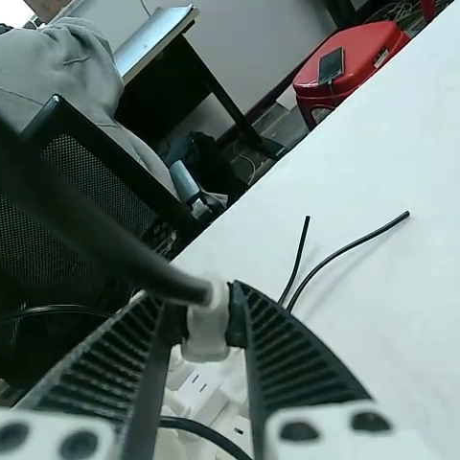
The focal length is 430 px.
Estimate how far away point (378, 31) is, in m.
1.073
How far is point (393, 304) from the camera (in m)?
0.273
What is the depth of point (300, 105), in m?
1.201
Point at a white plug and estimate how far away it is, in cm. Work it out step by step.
Pixel: (206, 327)
Opposite edges: (187, 318), (228, 318)
Apparent size = 228 - 187 = 41 px
Actual size ~ 1.2 cm
Depth = focal length * actual size / apparent size = 430 * 1.2 / 41 = 12.6 cm
